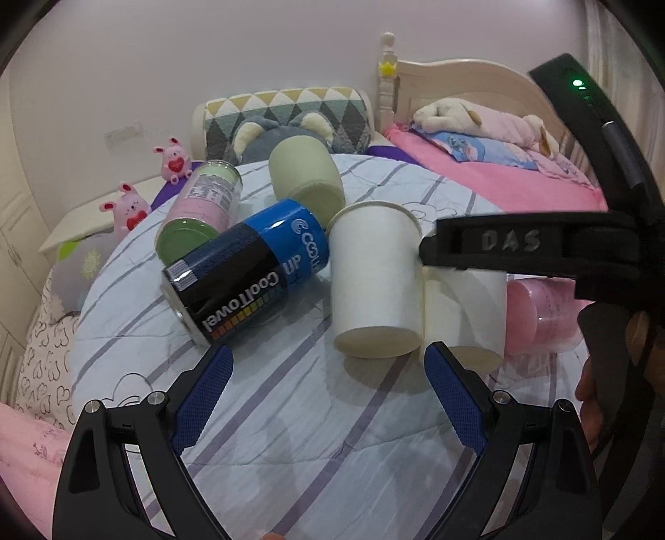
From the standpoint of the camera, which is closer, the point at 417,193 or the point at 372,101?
the point at 417,193

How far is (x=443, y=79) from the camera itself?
0.909 m

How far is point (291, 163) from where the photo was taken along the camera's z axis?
243 millimetres

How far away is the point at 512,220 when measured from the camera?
0.073 meters

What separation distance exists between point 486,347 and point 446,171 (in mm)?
821

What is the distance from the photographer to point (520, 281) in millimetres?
138

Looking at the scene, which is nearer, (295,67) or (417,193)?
(417,193)

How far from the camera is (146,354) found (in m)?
0.152

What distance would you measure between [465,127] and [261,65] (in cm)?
93.1

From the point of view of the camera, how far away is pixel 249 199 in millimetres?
309

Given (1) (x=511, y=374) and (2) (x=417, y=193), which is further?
(2) (x=417, y=193)

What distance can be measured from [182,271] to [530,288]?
22.2 cm

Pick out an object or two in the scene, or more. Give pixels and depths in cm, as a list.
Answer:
- green cup (305,178): 22.6 cm
- pink cup (540,315): 12.9 cm
- striped quilt (291,415): 13.3 cm

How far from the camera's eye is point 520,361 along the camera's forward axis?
146 mm

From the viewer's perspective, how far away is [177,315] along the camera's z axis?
0.136 meters

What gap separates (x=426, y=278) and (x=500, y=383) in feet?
0.316

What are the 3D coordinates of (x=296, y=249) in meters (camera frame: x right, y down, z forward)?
(-0.020, -0.016, 0.167)

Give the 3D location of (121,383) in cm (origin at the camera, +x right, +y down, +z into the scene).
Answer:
(-15.3, 8.1, 13.2)
